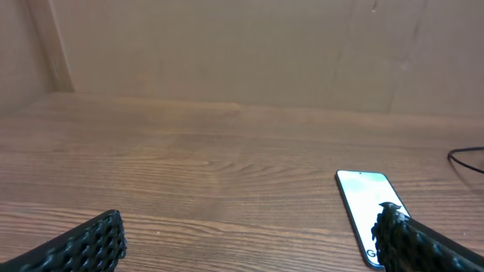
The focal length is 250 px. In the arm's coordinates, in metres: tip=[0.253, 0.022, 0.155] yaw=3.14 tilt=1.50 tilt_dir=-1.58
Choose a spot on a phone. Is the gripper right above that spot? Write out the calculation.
Phone: pixel (367, 190)
Where the gripper would land: below the image
Offset right in the image ≈ 0.187 m
Offset up in the image ≈ 0.198 m
Image right, in the arm's axes = (cos(yaw), sin(yaw)) = (cos(3.14), sin(3.14)) = (-1.000, 0.002)
Image up, in the arm's axes = (-sin(yaw), cos(yaw)) = (-0.002, -1.000)
Move = offset right · image right + offset up · image up = 0.187 · (-1.000, 0.002) + 0.198 · (-0.002, -1.000) = (-0.187, -0.198) m
Target = tip + move = (0.253, 0.022) + (-0.187, -0.198) = (0.066, -0.176) m
Distance to move = √((-0.187)² + (-0.198)²) = 0.272 m
Lined up (within 0.02 m)? 0.272 ≥ 0.02, so no
